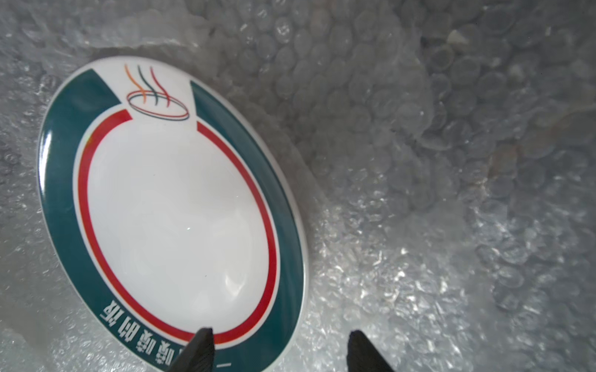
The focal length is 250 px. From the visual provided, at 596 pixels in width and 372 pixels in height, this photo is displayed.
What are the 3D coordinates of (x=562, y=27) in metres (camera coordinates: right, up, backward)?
(0.088, 0.049, -0.091)

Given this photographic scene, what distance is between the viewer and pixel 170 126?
0.135 metres

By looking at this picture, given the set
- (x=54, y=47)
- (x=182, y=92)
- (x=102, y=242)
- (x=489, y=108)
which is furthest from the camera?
(x=102, y=242)

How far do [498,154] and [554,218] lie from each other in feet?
0.105

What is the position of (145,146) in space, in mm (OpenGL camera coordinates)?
(-91, 22, -145)

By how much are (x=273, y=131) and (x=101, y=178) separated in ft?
0.412

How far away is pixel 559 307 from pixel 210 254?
17.5cm

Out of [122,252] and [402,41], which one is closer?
[402,41]

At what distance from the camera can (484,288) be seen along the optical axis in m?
0.117

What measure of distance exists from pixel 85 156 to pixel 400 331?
0.215 metres

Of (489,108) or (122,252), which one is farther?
(122,252)

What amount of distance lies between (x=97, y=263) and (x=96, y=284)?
18 mm

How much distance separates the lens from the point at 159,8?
12.7cm

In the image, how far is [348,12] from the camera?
10.7 centimetres

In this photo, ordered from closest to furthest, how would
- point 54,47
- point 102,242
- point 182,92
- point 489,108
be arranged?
point 489,108 → point 182,92 → point 54,47 → point 102,242

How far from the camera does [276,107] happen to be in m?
0.124

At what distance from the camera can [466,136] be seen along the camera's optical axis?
10.5 cm

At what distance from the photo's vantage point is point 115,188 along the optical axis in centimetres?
16.1

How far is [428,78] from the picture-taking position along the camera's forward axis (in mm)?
104

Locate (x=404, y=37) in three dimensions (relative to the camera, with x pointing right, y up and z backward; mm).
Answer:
(42, 54, -104)

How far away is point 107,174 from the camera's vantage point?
0.521ft

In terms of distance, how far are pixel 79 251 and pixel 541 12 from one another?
0.285 m

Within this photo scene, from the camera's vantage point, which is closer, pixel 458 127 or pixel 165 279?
pixel 458 127
